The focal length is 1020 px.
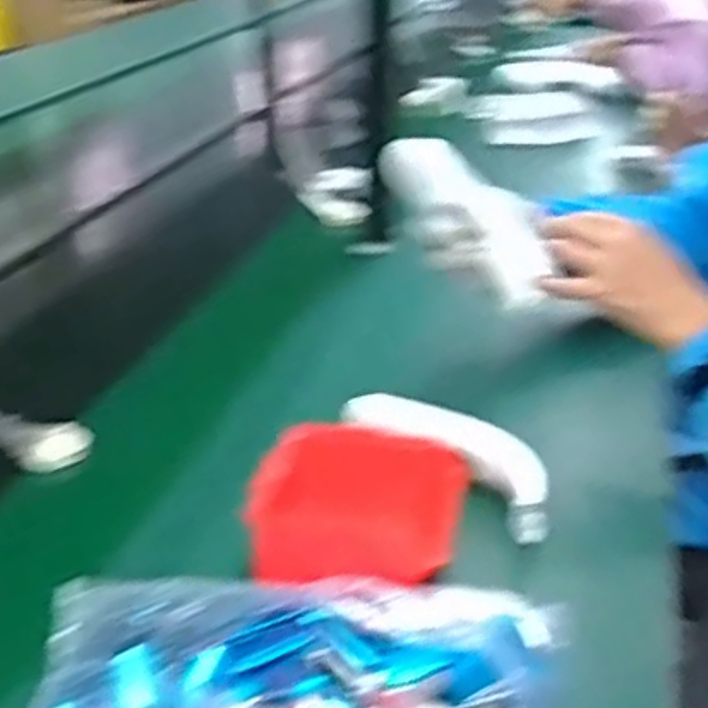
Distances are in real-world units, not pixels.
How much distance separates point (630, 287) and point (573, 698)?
1.249ft

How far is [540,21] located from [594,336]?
1725mm

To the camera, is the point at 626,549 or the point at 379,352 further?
the point at 379,352

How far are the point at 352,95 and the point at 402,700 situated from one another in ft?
4.085

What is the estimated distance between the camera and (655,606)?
0.659m

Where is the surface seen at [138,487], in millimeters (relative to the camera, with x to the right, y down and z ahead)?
(-240, 149, 1143)

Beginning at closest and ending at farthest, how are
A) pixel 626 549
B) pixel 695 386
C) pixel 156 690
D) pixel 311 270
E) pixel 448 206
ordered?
1. pixel 156 690
2. pixel 626 549
3. pixel 695 386
4. pixel 448 206
5. pixel 311 270

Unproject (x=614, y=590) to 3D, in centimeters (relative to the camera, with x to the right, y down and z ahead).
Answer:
(17.4, 15.8, 67.4)

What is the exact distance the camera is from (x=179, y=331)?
47.11 inches

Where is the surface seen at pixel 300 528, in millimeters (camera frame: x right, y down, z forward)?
(-35, 117, 685)

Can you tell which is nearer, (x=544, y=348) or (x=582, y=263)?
(x=582, y=263)

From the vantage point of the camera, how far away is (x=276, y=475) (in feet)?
2.345

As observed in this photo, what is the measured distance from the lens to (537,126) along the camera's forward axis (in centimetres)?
176.6

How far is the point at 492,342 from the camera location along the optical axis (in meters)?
1.102

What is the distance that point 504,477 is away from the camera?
77.1 centimetres

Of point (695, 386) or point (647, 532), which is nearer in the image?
point (647, 532)

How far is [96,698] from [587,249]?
1.696 feet

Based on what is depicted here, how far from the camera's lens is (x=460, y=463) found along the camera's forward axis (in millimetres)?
775

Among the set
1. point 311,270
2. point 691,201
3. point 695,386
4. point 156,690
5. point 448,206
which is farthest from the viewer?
point 311,270

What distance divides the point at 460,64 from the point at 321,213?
125.3 cm

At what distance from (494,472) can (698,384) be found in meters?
0.181

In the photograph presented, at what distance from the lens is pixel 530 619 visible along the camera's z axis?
635 mm

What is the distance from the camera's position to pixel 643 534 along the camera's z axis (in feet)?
2.375
